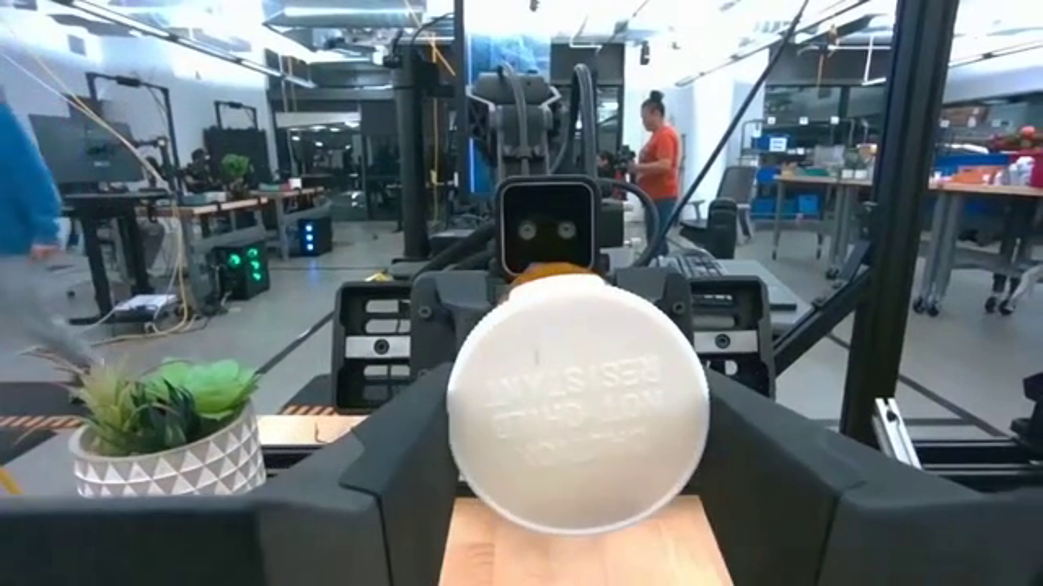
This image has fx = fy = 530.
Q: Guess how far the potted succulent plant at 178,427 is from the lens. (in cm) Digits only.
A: 40.2
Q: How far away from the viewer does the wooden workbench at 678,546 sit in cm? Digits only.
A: 46.8
